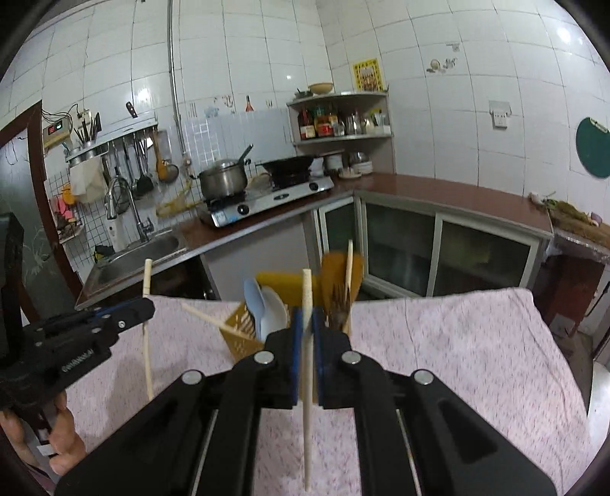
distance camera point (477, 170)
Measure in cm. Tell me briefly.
The image puts point (477, 170) at a depth of 112.6 cm.

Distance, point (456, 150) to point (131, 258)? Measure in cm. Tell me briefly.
The estimated distance from point (131, 258) to point (456, 150) is 196.0 cm.

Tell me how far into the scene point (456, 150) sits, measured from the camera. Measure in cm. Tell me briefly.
Point (456, 150) has a depth from the camera of 118.9 cm.

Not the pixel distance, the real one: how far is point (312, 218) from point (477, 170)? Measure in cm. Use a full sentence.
A string stretched from point (312, 218) to point (477, 170) would measure 110.8 cm.

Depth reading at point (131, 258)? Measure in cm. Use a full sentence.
From the viewpoint of this photo, point (131, 258) is 90.7 cm away.

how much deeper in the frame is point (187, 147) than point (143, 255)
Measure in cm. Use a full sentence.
Compared with point (143, 255), point (187, 147) is farther from the lens by 27.2 cm.

